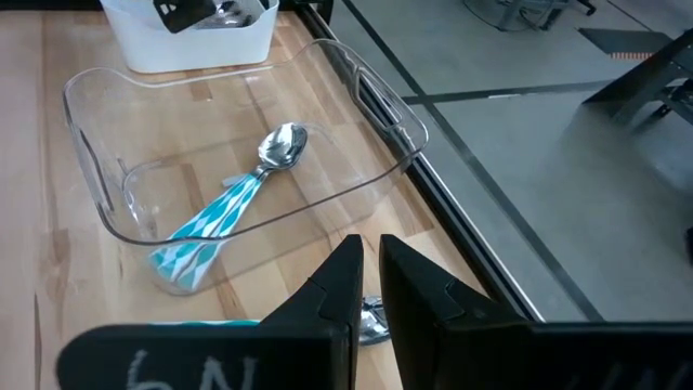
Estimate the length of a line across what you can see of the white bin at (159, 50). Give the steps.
Actual size ≈ 18.0 cm
Edges: (116, 36), (271, 36)
Size in the image = 271 - 116 = 155 px
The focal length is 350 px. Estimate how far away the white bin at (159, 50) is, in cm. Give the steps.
Distance from the camera = focal length · actual size / size in the image = 350 · 18.0 / 155 = 40.6 cm
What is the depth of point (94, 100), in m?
0.39
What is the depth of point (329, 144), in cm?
42.8
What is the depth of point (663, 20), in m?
3.95
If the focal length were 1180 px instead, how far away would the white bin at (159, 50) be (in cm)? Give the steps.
Distance from the camera = focal length · actual size / size in the image = 1180 · 18.0 / 155 = 137.0 cm
